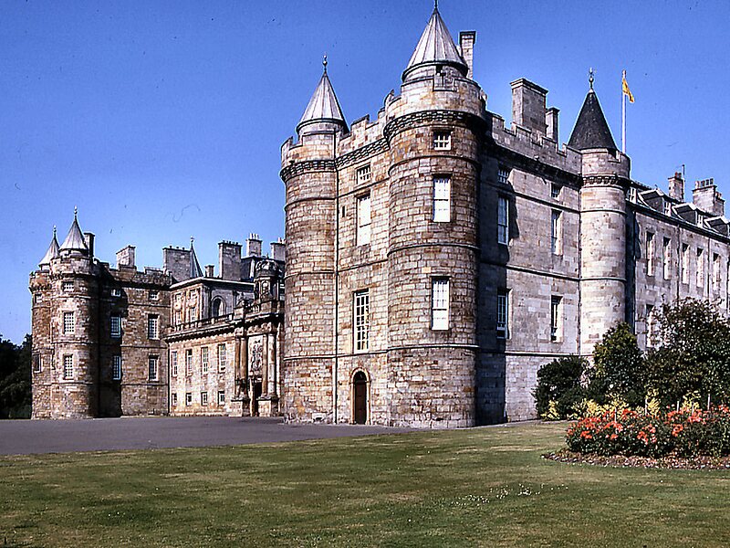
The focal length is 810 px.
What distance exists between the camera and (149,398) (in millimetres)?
62500

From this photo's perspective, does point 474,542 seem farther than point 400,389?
No

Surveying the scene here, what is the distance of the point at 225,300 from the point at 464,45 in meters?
32.5

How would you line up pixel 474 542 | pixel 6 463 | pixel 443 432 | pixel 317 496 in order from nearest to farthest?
1. pixel 474 542
2. pixel 317 496
3. pixel 6 463
4. pixel 443 432

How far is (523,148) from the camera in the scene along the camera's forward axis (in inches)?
1355

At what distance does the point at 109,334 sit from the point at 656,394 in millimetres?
45840

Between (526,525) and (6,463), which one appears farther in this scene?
(6,463)

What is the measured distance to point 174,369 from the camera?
6256 centimetres

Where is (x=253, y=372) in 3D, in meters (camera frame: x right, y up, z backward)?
(-6.79, -5.96, -49.12)

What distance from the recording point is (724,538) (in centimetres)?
859

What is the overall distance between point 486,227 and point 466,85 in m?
5.64

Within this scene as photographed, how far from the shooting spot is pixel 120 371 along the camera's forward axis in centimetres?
6181

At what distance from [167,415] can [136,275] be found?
11118 mm

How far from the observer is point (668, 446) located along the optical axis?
1515 cm

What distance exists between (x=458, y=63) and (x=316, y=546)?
84.9ft

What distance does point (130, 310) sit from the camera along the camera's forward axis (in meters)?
62.6

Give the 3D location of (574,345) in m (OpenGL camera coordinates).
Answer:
(9.40, -3.22, -36.31)

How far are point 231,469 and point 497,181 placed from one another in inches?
816

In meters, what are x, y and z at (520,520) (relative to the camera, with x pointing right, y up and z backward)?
(1.86, -2.94, -9.66)

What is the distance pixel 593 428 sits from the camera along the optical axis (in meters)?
16.0

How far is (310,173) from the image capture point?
36.8 meters

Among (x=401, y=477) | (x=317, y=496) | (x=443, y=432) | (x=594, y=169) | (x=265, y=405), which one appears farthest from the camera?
(x=265, y=405)

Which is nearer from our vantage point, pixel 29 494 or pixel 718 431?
pixel 29 494
